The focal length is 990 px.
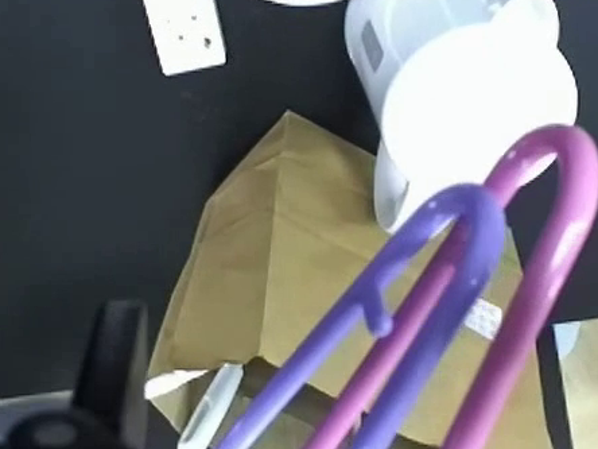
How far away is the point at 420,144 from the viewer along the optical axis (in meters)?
0.64

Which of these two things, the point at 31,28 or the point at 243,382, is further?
the point at 31,28

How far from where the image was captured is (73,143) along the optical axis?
2.703 feet

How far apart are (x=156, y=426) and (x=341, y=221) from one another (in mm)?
337

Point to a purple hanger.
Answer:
(407,386)

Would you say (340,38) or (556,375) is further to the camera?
(556,375)

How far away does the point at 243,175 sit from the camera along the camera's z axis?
78.6 centimetres

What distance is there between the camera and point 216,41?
76.0cm

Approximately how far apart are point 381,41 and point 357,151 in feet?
0.53

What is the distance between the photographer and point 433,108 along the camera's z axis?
2.058 ft

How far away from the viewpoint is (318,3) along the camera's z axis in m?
0.77

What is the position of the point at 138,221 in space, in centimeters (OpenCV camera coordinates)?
(-14.4, -0.2, 86.8)

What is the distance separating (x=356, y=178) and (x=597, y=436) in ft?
4.77

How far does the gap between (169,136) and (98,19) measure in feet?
0.38

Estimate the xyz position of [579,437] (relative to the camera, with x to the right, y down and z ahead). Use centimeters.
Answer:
(56.7, 43.4, 205.2)

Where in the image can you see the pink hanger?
(504, 364)

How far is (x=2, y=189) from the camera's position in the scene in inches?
33.07

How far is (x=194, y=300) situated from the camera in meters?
0.68

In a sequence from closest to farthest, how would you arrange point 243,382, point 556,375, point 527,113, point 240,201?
point 527,113 → point 243,382 → point 240,201 → point 556,375
